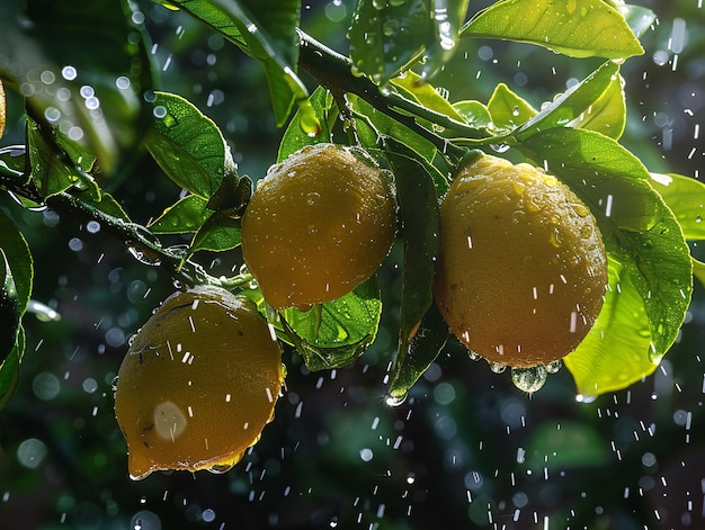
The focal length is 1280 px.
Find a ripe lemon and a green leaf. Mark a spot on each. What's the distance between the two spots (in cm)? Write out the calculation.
Ripe lemon: at (517, 263), depth ≈ 44.1 cm
Green leaf: at (626, 221), depth ≈ 47.2 cm
Difference across the image ≈ 4.7 cm
Depth difference = 47.2 - 44.1 = 3.1 cm
Straight-line distance = √(difference across the image² + depth difference²) = √(4.7² + 3.1²) = 5.6 cm
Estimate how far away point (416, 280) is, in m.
0.44
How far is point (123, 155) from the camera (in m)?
0.33
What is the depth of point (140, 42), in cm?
35.0
